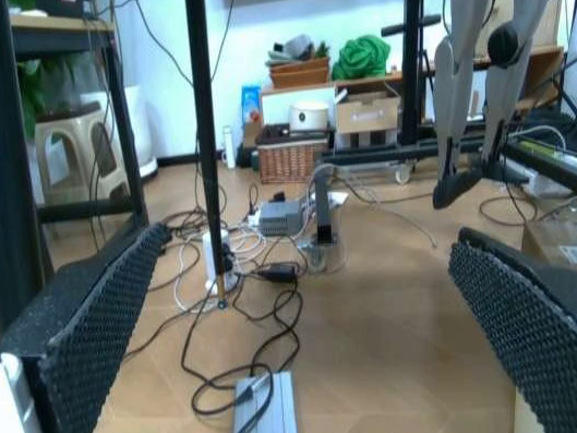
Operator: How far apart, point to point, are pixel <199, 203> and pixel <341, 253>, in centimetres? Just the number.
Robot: 91.2
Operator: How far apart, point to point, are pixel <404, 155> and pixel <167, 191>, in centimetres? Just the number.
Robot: 139.9
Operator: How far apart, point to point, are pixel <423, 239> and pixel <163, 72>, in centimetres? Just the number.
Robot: 201.1
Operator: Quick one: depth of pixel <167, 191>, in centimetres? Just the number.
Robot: 218.7
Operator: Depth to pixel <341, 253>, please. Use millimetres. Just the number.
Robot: 1346
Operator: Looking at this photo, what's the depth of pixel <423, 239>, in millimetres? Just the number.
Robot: 1369
